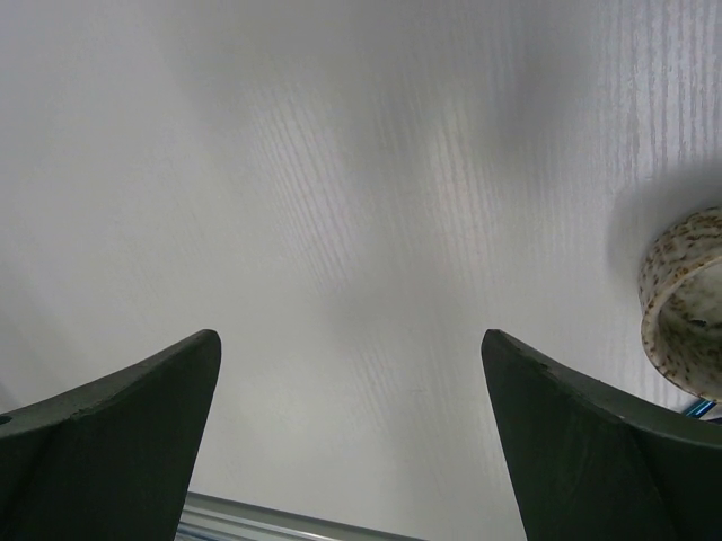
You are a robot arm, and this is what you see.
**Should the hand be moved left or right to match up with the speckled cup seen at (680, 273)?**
The answer is right.

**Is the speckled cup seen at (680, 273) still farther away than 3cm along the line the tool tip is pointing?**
Nope.

